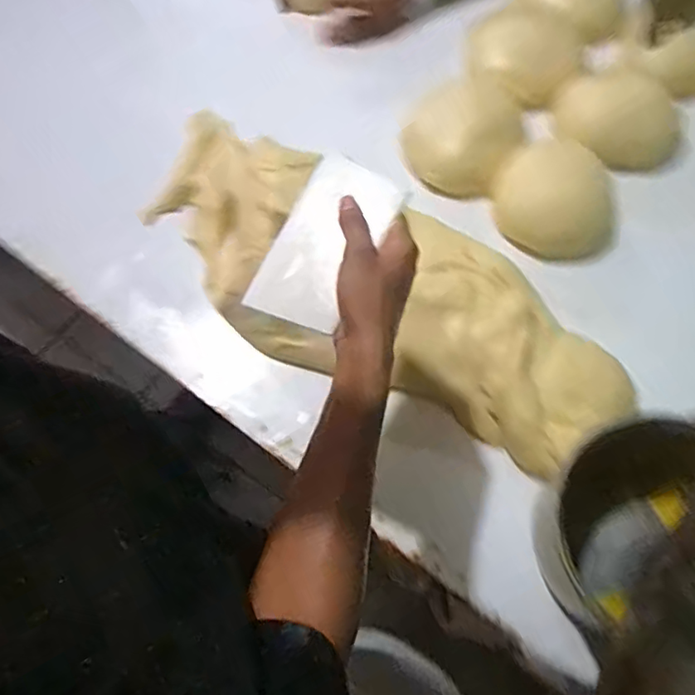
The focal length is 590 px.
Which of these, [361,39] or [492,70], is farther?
[361,39]

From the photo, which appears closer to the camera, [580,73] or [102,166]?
[580,73]

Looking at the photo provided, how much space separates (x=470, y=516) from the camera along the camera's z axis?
71.6 cm

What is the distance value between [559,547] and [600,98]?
2.213ft

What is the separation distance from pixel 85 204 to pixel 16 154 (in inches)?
5.72

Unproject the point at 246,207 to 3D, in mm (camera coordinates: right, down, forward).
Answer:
(-141, -195, 825)

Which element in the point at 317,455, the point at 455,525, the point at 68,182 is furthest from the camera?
the point at 68,182

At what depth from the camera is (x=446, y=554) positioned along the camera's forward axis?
70.6cm

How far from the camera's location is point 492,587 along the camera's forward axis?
1034 millimetres

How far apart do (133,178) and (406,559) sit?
90.3 centimetres

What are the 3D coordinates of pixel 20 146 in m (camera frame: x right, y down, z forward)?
(-0.602, -0.370, 1.087)

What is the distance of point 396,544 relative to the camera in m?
0.71

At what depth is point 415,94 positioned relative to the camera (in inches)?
36.93

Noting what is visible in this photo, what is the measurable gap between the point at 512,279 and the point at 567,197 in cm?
18.0

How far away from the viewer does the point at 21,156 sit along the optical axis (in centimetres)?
108.8

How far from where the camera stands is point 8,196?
1.10m

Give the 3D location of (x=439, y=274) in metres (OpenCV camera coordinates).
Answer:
(0.114, -0.092, 0.737)

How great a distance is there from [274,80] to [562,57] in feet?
1.63

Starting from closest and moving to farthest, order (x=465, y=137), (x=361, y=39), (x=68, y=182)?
(x=465, y=137), (x=361, y=39), (x=68, y=182)

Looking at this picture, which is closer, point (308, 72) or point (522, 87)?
point (522, 87)

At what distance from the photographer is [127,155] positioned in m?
1.16

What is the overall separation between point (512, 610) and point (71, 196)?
112.1 cm

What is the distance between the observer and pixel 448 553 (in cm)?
70.6
